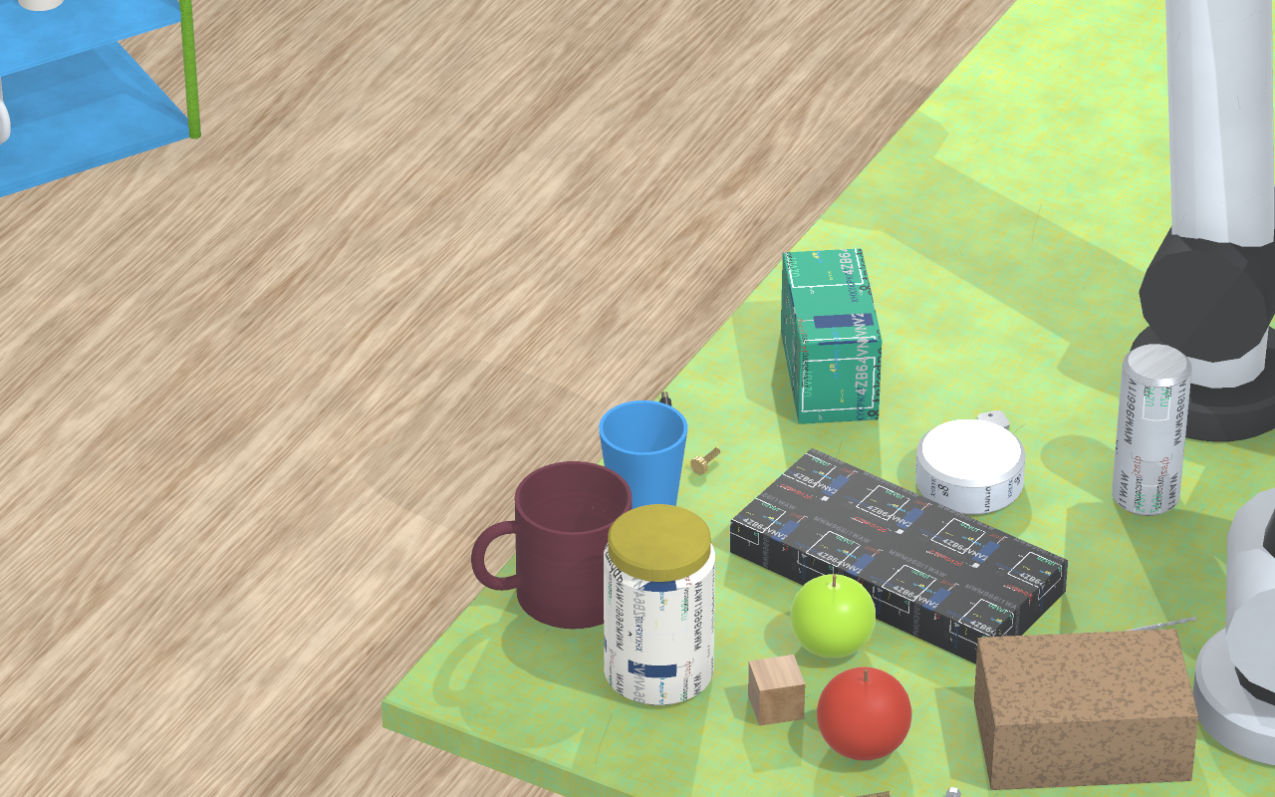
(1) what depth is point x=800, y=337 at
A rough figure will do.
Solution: approximately 3.6 meters
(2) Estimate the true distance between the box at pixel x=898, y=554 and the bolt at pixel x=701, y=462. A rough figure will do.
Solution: approximately 0.2 meters
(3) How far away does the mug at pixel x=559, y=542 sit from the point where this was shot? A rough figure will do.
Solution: approximately 3.4 meters
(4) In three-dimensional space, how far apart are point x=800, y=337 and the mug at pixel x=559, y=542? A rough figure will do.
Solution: approximately 0.3 meters
